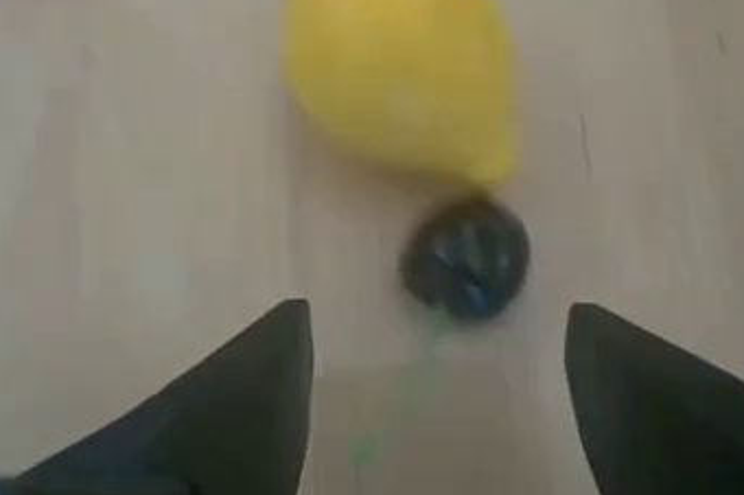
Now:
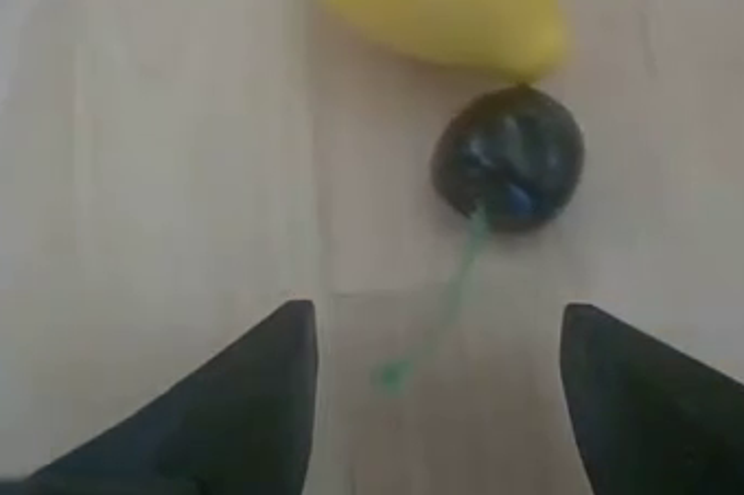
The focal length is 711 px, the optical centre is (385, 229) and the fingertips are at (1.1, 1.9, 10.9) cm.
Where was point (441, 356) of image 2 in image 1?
[412, 424]
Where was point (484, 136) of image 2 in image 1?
[447, 241]
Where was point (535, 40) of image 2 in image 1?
[490, 156]
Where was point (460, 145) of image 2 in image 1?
[426, 247]
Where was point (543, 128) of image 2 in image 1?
[497, 235]
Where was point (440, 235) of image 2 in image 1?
[407, 320]
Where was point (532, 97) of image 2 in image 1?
[488, 208]
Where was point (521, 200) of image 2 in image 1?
[476, 296]
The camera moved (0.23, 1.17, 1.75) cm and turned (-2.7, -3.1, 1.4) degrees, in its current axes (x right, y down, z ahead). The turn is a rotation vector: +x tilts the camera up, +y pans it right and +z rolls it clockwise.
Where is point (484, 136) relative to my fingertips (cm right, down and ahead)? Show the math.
Same point in image 1: (447, 241)
Lens distortion: small
With the camera's turn undone = (447, 241) rotated by (2.7, 3.1, -1.4) degrees = (486, 205)
Shift in y = 205 − 136 = 69 px
Pixels from centre = 205 − 229 = -24 px
Depth = (focal length × move down − pixels from centre × move ahead) ÷ shift = (711 × 1.17 − (-24) × 1.75) ÷ 69 = (831.87 − (-42)) ÷ 69 = 873.87 ÷ 69 = 12.7 cm
Right of the camera = (x − centre x) × depth ÷ focal length = (484 − 385) × 12.7 ÷ 711 = 1.8 cm
Down from the camera = (y − centre y) × depth ÷ focal length = (136 − 229) × 12.7 ÷ 711 = -1.7 cm
From the fingertips = (right, down, depth) − fingertips = (1.8, -1.7, 12.7) − (1.1, 1.9, 10.9) = (0.7, -3.6, 1.8) cm
If I closed now, would that point be between the fingertips? no
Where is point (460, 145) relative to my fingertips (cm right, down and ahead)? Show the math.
Same point in image 1: (426, 247)
Lens distortion: small
With the camera's turn undone = (426, 247) rotated by (2.7, 3.1, -1.4) degrees = (465, 212)
Shift in y = 212 − 145 = 67 px
Pixels from centre = 212 − 229 = -17 px
Depth = (focal length × move down − pixels from centre × move ahead) ÷ shift = (711 × 1.17 − (-17) × 1.75) ÷ 67 = (831.87 − (-29.75)) ÷ 67 = 861.62 ÷ 67 = 12.9 cm
Right of the camera = (x − centre x) × depth ÷ focal length = (460 − 385) × 12.9 ÷ 711 = 1.4 cm
Down from the camera = (y − centre y) × depth ÷ focal length = (145 − 229) × 12.9 ÷ 711 = -1.5 cm
From the fingertips = (right, down, depth) − fingertips = (1.4, -1.5, 12.9) − (1.1, 1.9, 10.9) = (0.3, -3.4, 2.0) cm
If I closed now, would that point be between the fingertips? no
